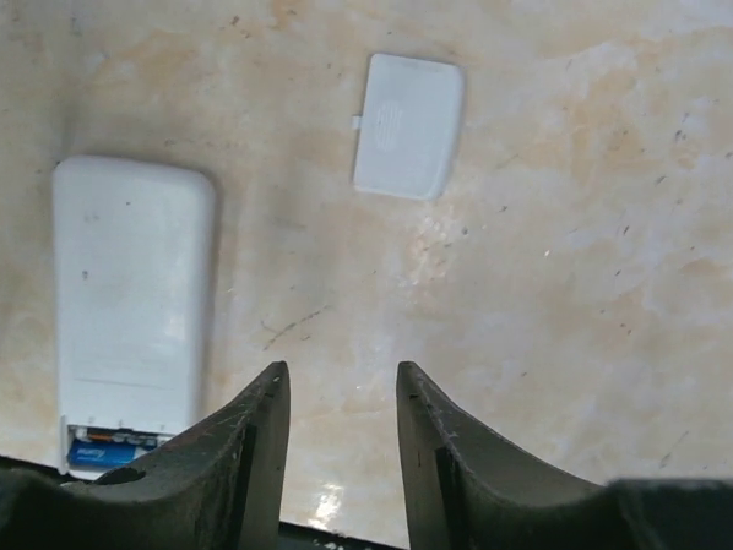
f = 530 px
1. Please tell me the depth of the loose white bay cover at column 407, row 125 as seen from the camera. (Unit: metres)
The depth is 0.195 metres.
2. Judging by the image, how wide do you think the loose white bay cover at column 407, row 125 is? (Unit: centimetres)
Looks like 3.9 centimetres.
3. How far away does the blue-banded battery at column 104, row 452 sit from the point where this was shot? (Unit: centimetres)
The camera is 21.7 centimetres from the blue-banded battery at column 104, row 452.
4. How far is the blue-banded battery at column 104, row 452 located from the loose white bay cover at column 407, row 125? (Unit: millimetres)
Straight line: 178 millimetres.
